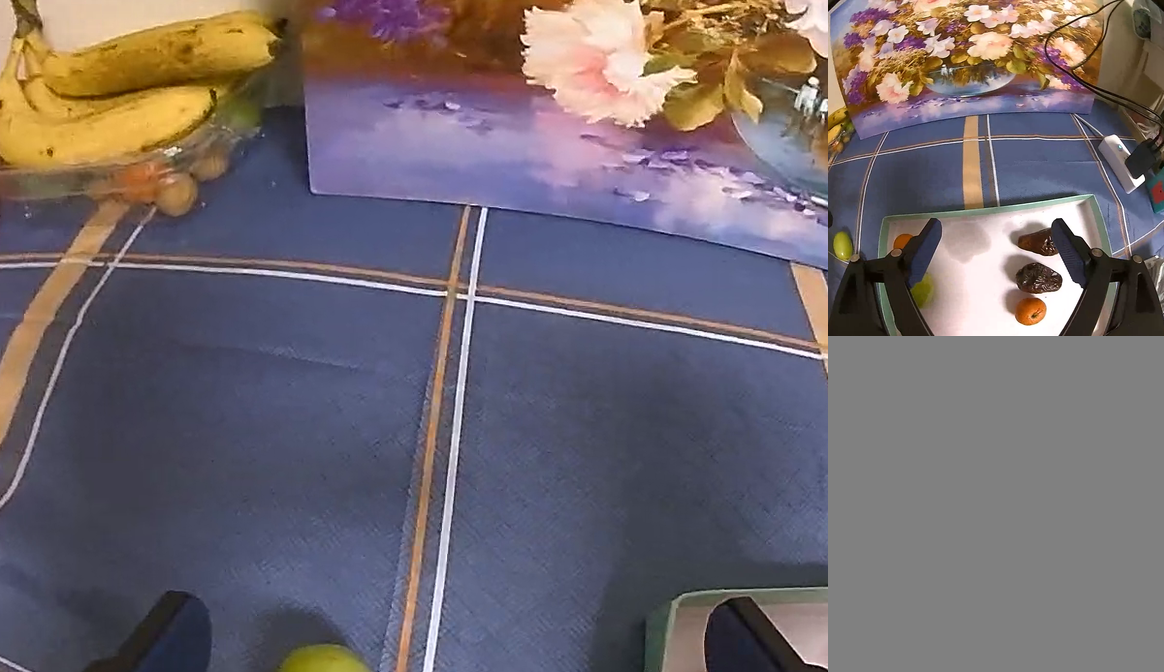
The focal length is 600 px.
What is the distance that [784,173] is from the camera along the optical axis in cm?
27.5

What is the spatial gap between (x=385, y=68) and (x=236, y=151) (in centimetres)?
11.2

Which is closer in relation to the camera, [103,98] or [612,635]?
[612,635]

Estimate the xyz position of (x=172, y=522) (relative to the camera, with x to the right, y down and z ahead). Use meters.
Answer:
(-0.098, 0.072, 0.216)

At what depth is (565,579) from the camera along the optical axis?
7.93 inches

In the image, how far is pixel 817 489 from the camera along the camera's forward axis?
0.21 metres

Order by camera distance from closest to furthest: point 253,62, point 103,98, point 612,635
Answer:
point 612,635 → point 253,62 → point 103,98

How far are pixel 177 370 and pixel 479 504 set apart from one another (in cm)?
14.9

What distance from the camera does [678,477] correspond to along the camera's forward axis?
0.732 ft

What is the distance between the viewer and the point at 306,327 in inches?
10.72

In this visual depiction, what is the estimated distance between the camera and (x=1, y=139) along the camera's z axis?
0.29 m

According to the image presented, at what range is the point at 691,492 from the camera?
0.22 meters

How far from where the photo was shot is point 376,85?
289 millimetres

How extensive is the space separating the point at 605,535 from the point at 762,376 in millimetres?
121

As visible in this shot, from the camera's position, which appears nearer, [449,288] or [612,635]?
[612,635]

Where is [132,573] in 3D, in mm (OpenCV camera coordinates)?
(-113, 89, 203)

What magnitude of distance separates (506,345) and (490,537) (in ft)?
0.29

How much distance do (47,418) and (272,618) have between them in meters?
0.15

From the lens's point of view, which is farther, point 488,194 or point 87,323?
point 488,194

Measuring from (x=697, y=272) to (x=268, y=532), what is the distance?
0.25 metres

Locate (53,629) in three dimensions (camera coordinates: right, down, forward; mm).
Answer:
(-149, 112, 187)

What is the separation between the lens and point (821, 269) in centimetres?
30.7

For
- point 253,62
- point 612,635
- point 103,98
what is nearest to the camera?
point 612,635
